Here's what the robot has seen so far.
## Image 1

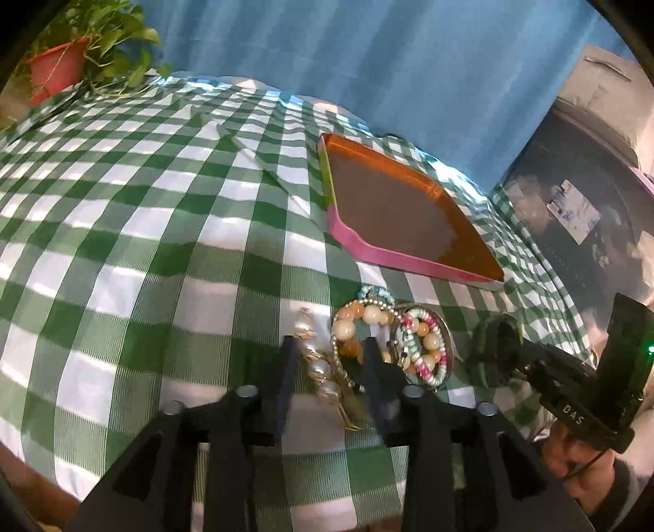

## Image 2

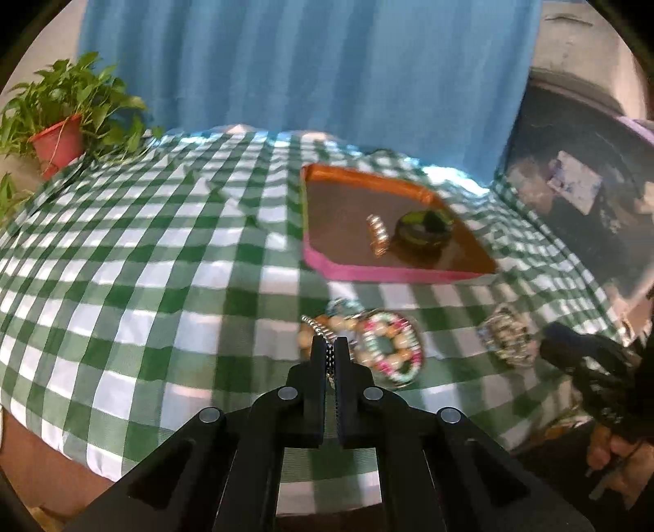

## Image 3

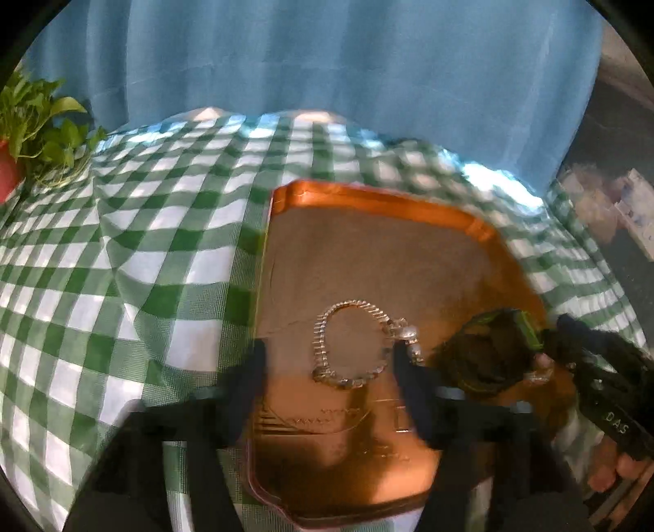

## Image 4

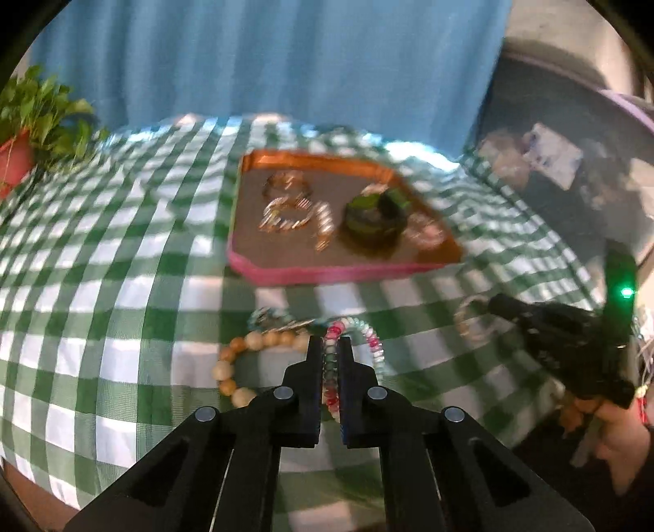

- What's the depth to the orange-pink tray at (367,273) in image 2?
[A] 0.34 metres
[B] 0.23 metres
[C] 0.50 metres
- [B] 0.23 metres
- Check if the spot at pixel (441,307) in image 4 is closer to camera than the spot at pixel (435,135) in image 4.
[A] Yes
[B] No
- [A] Yes
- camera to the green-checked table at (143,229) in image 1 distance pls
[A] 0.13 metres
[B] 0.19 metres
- [A] 0.13 metres
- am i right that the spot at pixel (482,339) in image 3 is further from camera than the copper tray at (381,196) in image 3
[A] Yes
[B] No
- [B] No
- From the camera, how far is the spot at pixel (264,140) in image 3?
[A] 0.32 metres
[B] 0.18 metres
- [A] 0.32 metres
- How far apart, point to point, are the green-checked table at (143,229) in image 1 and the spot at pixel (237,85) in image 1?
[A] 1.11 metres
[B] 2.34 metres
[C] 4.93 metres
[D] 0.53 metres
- [D] 0.53 metres
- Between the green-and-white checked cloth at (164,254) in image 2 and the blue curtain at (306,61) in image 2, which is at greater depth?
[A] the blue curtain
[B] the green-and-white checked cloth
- [A] the blue curtain
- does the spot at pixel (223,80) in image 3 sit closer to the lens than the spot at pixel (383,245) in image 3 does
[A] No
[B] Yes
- [A] No
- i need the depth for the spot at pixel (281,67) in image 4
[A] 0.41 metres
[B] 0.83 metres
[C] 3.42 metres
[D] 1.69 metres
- [A] 0.41 metres
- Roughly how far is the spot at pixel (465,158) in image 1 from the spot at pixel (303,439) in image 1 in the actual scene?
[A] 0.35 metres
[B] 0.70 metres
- [B] 0.70 metres
